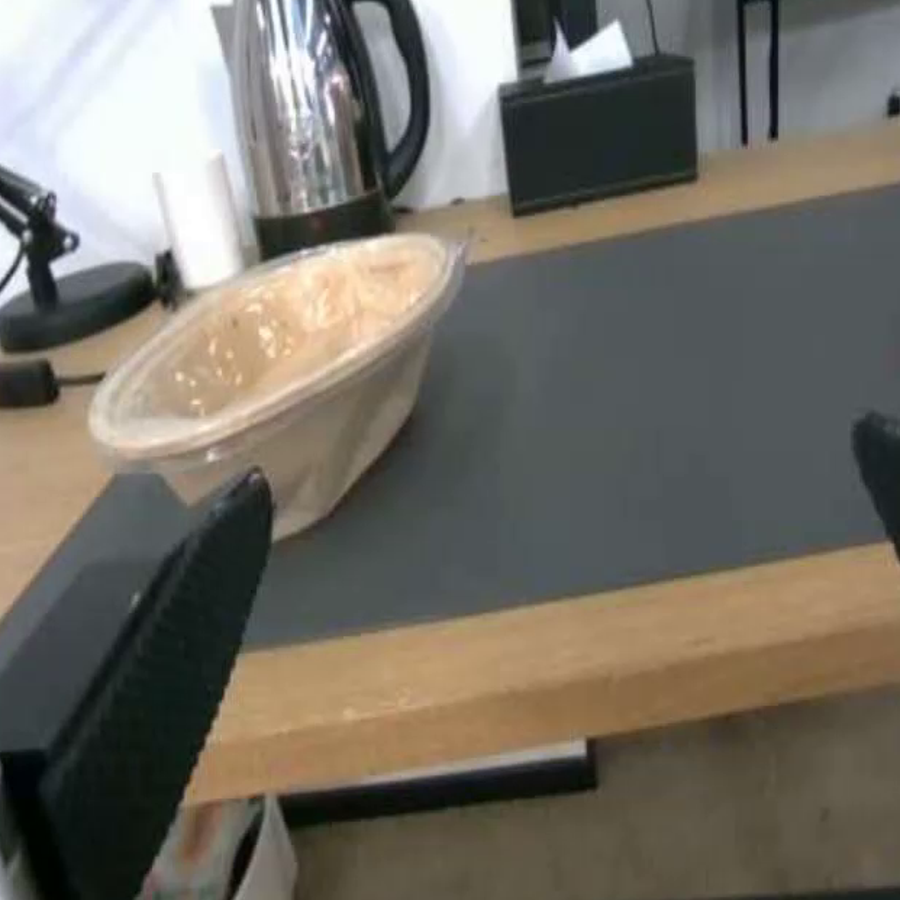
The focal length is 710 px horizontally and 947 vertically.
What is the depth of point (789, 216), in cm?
58.0
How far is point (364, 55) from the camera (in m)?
0.739
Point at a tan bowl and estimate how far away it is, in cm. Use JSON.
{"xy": [319, 405], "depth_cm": 28.0}
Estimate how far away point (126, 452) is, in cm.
26.1
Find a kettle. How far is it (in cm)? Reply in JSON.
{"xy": [323, 173], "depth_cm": 71.1}
